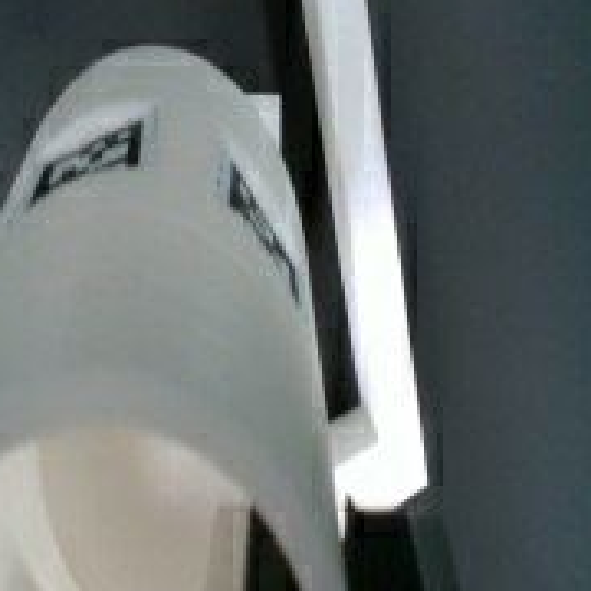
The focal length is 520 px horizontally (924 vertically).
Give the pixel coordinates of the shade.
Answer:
(149, 336)

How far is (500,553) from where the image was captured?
29.3cm

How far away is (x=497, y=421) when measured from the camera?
0.284 meters

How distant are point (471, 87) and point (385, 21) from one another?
0.049 m

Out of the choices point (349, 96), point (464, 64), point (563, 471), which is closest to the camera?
point (349, 96)

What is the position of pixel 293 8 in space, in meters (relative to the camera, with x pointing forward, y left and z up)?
(0.242, 0.001, 0.076)

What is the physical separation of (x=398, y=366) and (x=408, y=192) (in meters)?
0.054

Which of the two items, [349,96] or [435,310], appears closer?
[349,96]

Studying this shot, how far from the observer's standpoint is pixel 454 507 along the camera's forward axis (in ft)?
0.935

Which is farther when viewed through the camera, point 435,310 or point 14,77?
point 435,310

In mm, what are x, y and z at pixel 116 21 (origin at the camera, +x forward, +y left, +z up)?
(229, 80, 69)

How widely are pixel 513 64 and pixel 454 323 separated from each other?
8.0 centimetres

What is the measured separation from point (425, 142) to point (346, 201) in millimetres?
59

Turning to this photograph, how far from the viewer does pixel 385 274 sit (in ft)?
0.762

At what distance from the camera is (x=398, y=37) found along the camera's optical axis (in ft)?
0.828

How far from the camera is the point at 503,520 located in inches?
11.47

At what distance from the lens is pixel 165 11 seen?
23.2cm

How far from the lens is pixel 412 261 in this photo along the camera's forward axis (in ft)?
0.872
